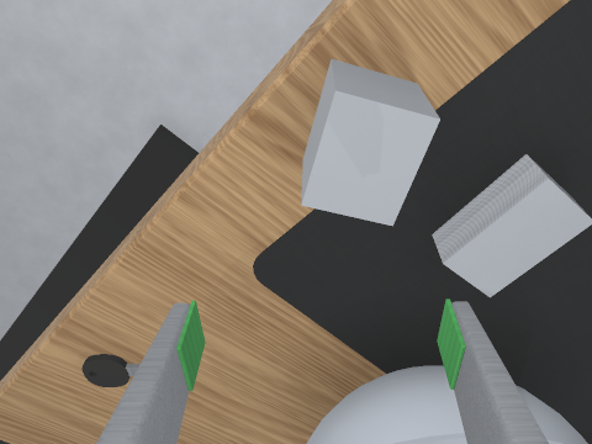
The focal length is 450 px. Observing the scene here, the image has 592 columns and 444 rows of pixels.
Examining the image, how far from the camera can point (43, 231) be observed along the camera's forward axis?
3.445 ft

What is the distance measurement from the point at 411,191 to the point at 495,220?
3.3 cm

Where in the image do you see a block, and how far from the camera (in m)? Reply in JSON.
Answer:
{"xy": [365, 143], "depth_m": 0.126}

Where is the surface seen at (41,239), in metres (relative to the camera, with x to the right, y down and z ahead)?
(-0.584, 0.042, 1.064)

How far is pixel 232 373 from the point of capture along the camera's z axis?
0.779 ft

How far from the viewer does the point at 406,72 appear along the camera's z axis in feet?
0.482

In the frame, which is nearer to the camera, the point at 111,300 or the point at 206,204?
the point at 206,204

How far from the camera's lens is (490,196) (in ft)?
0.542

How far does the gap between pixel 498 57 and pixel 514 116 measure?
0.074 ft

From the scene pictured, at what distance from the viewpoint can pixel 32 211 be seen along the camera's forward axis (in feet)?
3.348

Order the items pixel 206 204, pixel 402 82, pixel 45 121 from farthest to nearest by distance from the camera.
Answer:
1. pixel 45 121
2. pixel 206 204
3. pixel 402 82

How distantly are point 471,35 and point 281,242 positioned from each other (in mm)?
104

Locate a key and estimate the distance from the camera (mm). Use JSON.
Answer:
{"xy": [107, 370], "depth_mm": 233}

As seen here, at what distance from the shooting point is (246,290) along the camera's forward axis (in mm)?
204

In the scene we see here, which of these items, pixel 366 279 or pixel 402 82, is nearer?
pixel 402 82

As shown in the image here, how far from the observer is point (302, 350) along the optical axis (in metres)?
0.226

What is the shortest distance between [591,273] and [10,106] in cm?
99.7

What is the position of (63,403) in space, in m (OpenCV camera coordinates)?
(-0.128, 0.101, 0.256)

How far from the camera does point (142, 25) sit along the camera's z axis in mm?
792
